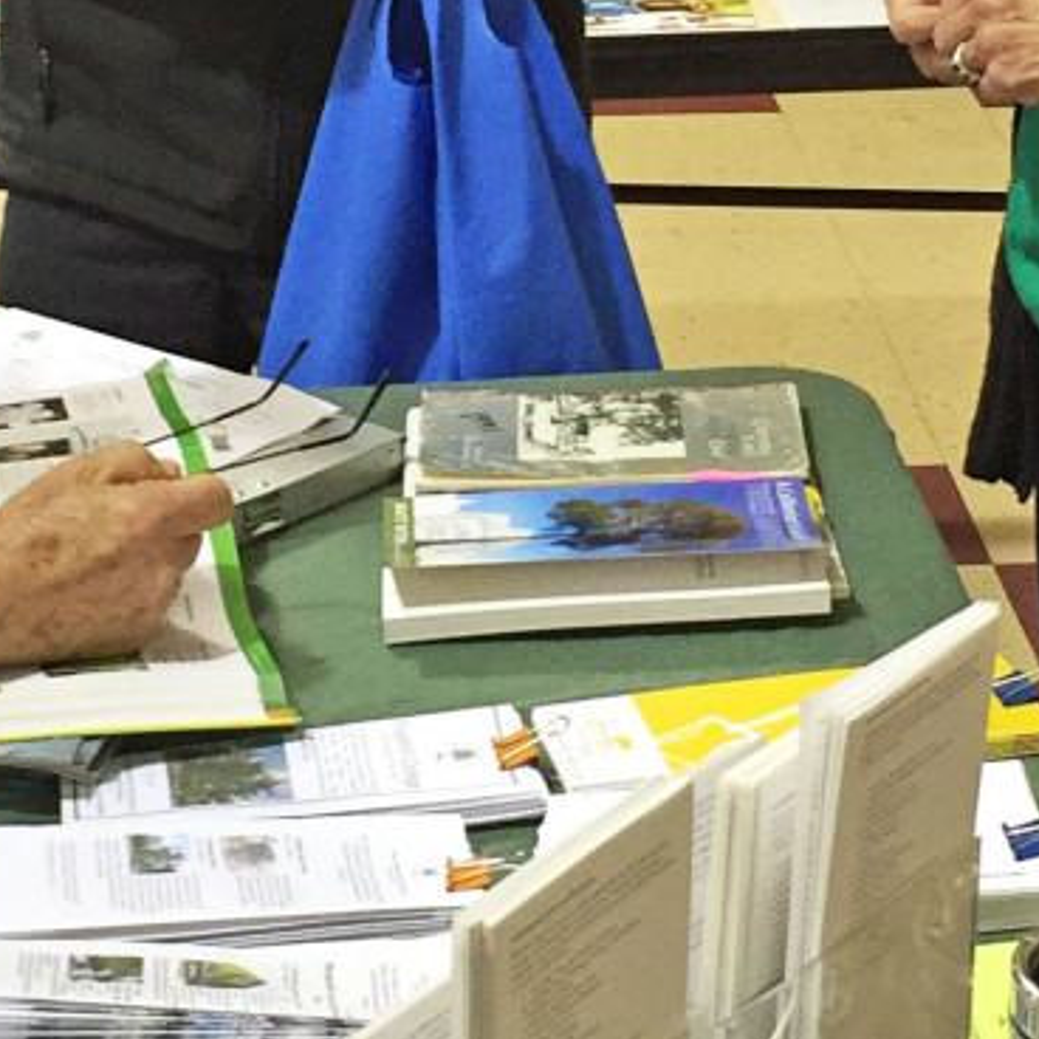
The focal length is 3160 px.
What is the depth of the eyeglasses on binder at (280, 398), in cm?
206.7
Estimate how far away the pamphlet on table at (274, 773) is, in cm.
163.8
